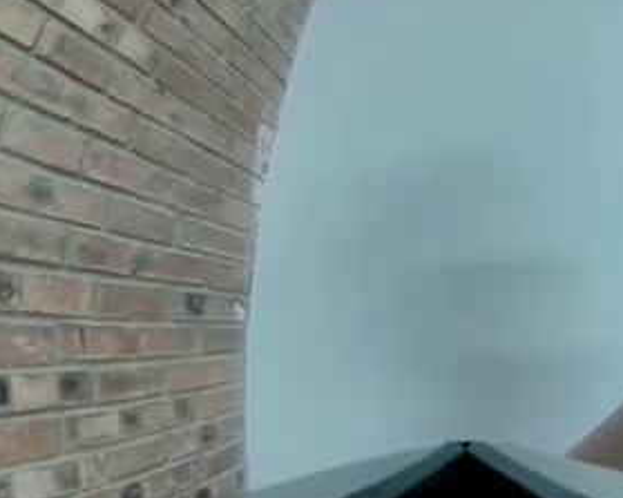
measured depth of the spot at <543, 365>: 39.7 cm
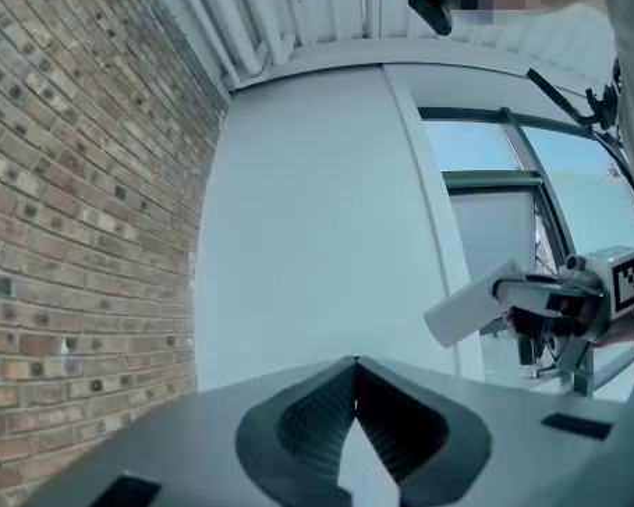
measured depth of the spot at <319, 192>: 90.4 cm
